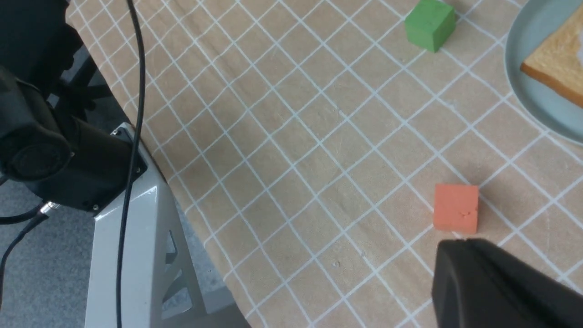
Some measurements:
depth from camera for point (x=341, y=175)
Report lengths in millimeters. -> 432 mm.
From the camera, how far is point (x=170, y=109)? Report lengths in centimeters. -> Depth: 54.6 cm.
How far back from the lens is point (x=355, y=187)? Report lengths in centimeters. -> Approximately 42.3 cm.
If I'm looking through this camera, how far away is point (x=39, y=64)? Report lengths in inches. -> 48.2 in.
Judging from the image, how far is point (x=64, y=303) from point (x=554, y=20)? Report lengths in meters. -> About 1.675 m apart.
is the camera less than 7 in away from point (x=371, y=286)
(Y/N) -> N.
